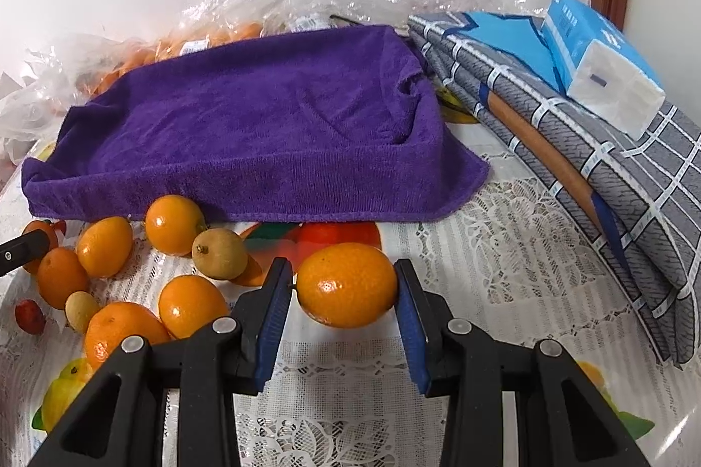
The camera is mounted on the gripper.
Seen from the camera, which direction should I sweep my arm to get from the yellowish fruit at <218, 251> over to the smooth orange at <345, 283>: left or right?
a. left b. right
b
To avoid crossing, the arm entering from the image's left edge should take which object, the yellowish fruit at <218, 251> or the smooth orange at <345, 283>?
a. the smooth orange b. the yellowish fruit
b
